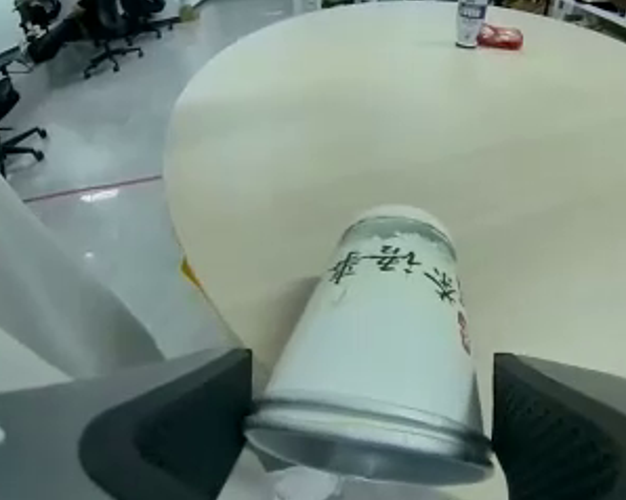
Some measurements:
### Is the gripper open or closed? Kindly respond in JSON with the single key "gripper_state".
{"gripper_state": "open"}

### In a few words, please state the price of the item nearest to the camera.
The price cannot be determined.

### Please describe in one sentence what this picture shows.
A white can with dark Chinese characters lies between the two dark jaws of a gripper above a pale, round-edged table, with two small items at the table's far side and office chairs on the grey floor beyond.

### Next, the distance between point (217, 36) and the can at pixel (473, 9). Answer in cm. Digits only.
358.8

